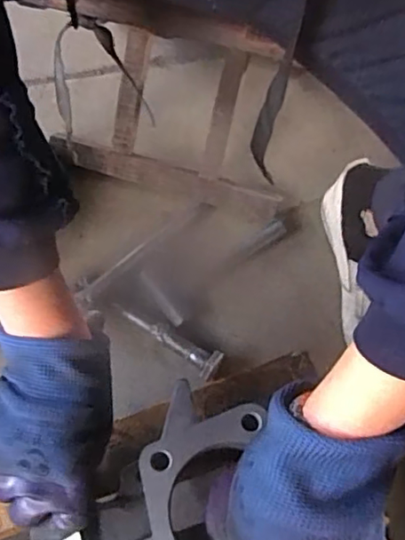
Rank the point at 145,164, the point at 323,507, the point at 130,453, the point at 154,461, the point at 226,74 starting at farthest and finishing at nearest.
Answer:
the point at 145,164 > the point at 226,74 > the point at 130,453 > the point at 154,461 > the point at 323,507

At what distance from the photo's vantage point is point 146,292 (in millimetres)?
635

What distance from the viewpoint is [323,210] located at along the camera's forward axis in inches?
26.47

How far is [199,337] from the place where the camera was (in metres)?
0.623

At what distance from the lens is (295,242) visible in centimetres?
67.5

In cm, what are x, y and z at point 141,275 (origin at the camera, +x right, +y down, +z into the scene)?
(-6.9, 0.8, 64.4)

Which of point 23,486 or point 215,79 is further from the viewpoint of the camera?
point 215,79

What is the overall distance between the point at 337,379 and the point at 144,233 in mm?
427

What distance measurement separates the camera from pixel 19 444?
0.353 metres

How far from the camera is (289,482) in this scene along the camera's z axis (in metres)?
0.269

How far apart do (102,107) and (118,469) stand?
51.6 centimetres

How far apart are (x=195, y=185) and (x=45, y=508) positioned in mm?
424

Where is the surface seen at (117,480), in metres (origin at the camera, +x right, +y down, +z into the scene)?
(-0.066, 0.165, 0.431)

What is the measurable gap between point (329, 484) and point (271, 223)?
432mm

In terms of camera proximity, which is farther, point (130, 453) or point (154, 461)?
point (130, 453)

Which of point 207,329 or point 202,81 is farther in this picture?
point 202,81

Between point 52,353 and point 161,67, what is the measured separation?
0.493m

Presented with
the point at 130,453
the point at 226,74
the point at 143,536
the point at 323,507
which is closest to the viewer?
the point at 323,507

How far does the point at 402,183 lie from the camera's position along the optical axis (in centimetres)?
48.1

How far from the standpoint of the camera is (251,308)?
64.4cm

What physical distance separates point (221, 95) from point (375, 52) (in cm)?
29.6

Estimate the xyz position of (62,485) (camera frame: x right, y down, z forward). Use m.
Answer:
(-0.090, 0.138, 0.352)

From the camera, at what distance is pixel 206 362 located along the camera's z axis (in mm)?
586
